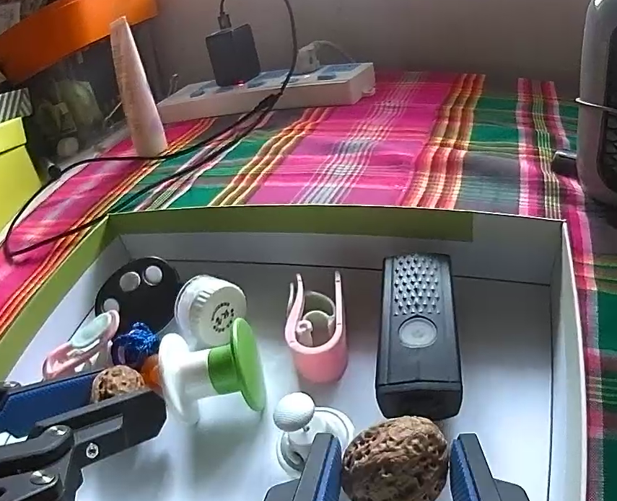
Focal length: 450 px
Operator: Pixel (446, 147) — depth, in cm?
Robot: About 29.5 cm.
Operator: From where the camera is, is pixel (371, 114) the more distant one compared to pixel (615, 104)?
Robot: yes
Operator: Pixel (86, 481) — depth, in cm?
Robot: 14.6 cm, roughly.
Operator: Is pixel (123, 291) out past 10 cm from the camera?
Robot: yes
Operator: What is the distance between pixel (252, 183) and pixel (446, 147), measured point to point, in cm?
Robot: It comes to 13.6 cm.
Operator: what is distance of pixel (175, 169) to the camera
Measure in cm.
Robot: Somewhere near 37.4 cm.
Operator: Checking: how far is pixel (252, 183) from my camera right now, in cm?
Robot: Maybe 30.8 cm.
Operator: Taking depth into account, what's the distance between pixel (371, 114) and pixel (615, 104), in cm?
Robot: I'd say 22.6 cm.
